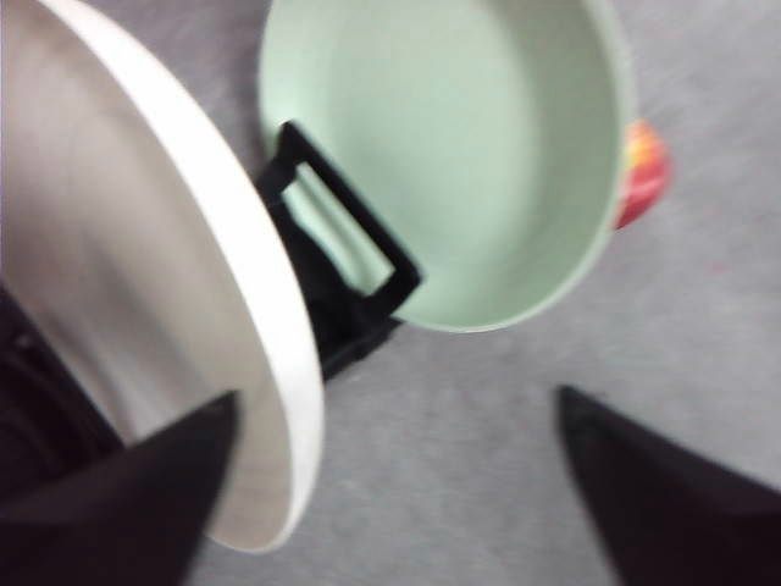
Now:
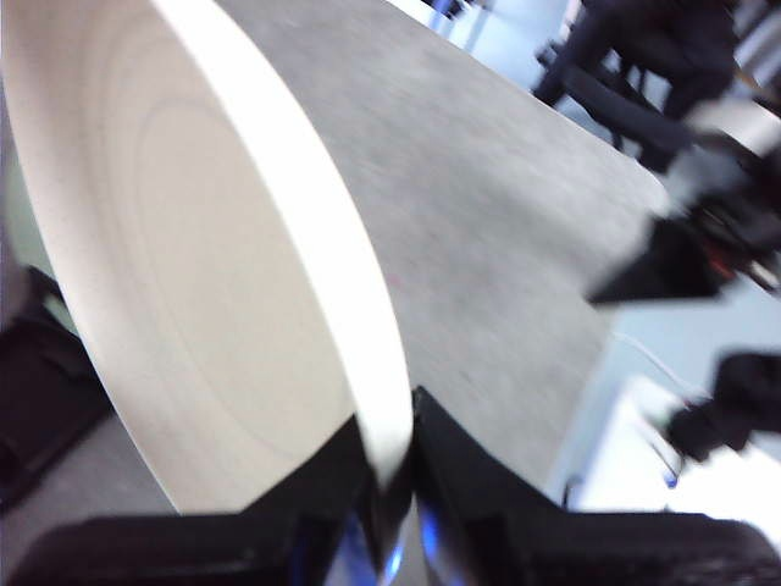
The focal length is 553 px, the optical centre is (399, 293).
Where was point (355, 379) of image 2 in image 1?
moved
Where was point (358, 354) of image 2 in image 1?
moved
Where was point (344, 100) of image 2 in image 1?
[671, 0]
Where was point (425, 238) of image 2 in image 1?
[762, 217]
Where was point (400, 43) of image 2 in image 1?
out of view
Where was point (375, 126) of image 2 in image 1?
[707, 44]
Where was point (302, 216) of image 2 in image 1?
moved
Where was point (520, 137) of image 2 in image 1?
out of view
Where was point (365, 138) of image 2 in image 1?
[694, 57]
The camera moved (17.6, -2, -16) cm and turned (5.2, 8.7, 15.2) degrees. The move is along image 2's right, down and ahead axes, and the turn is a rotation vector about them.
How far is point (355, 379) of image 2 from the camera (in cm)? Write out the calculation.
Match in image 1: it moved, so can't triangulate
Depth by eye: about 8.8 cm
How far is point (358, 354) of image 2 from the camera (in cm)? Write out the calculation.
Match in image 1: it moved, so can't triangulate
Depth by eye: about 8.7 cm
